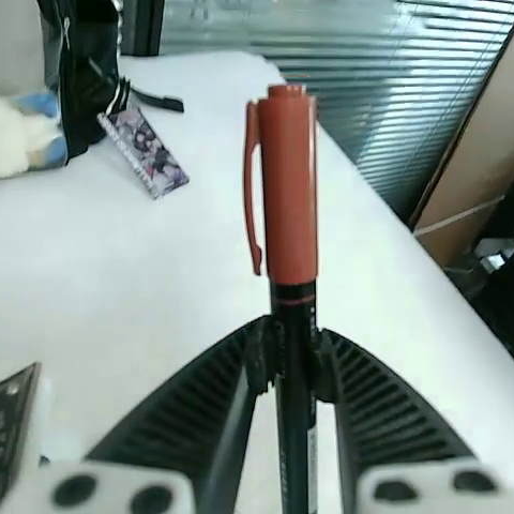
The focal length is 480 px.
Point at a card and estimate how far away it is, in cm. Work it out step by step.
Position in the image: (142, 150)
Opposite edges: (117, 113), (172, 190)
Size in the image = sqrt((172 - 117)**2 + (190 - 113)**2) = 95 px
Real size ~ 10.0 cm
Distance = focal length * real size / size in the image = 480 * 10.0 / 95 = 50.5 cm
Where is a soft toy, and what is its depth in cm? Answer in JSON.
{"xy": [2, 129], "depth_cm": 42.5}
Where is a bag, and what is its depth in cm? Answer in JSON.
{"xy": [76, 64], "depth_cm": 44.9}
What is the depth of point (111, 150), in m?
0.546
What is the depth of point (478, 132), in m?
1.260
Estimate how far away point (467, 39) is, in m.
1.102
